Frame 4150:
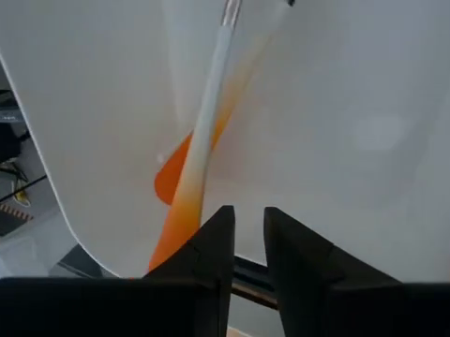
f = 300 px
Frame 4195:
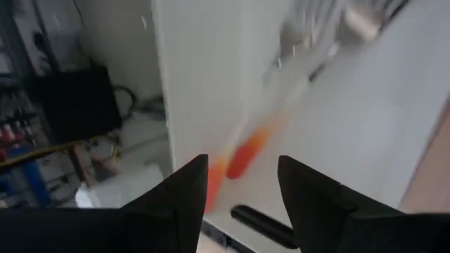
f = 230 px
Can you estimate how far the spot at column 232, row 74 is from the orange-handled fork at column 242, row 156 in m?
0.071m
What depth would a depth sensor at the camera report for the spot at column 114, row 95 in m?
2.021m
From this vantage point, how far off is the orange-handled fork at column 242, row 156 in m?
0.199m
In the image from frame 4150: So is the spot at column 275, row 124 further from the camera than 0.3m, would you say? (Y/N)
N
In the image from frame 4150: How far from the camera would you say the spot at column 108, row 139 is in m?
0.137m
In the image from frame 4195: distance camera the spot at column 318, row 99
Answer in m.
0.170m
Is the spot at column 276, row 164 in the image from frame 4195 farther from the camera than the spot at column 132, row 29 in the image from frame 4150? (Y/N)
Y
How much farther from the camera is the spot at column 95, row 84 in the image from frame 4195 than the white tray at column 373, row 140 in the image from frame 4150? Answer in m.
1.794m
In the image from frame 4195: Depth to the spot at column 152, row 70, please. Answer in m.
1.624m
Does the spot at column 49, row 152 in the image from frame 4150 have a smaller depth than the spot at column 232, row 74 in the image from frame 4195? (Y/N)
Y
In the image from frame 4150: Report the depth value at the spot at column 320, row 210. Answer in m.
0.164m
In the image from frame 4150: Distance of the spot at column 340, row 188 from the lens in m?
0.153m
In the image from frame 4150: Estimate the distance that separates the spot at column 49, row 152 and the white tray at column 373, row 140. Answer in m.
0.133m
